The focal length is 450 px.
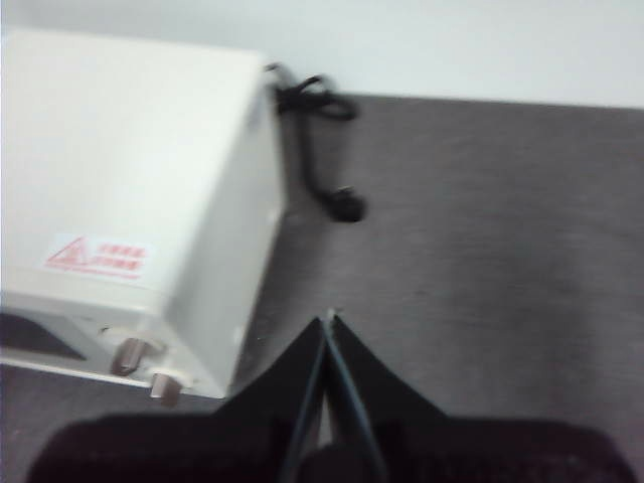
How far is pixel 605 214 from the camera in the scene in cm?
49.9

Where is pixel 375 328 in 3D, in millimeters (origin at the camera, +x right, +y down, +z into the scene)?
(44, 85, 432)

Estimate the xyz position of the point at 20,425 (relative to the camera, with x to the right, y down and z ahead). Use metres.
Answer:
(-0.265, 0.159, 0.387)

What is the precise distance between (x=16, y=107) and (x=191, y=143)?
12.3cm

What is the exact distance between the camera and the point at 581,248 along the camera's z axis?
18.78 inches

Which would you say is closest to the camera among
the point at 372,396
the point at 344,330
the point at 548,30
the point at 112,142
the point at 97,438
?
the point at 97,438

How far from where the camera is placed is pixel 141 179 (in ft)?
0.87

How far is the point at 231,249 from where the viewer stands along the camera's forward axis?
31.8 cm

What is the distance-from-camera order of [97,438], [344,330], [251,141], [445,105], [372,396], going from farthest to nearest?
[445,105] > [251,141] > [344,330] > [372,396] > [97,438]

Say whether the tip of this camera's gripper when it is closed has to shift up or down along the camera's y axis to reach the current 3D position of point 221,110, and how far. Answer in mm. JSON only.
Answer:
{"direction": "up", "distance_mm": 110}

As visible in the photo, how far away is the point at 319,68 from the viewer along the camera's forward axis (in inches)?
22.80

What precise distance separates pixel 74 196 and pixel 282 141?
12.95 inches

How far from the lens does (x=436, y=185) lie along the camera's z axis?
0.52 metres

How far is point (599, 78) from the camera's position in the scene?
1.826ft

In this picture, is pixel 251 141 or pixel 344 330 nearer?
pixel 344 330

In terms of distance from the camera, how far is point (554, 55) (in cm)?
53.5

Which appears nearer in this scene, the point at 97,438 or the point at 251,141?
the point at 97,438

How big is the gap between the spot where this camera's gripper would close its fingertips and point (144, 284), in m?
0.13

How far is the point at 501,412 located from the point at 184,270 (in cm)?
30.1

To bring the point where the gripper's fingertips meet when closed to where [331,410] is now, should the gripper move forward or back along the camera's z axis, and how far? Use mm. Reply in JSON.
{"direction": "back", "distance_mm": 19}

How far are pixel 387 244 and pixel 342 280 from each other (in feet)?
0.21

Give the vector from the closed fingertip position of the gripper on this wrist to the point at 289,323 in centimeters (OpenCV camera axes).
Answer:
(-3.9, 5.4, 30.1)

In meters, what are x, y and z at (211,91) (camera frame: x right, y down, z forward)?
(-0.079, -0.099, 0.304)

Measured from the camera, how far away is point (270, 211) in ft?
1.35

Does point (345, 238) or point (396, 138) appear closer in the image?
point (345, 238)

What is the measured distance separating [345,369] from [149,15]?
57.4cm

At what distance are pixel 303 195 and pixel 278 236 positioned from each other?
0.06 m
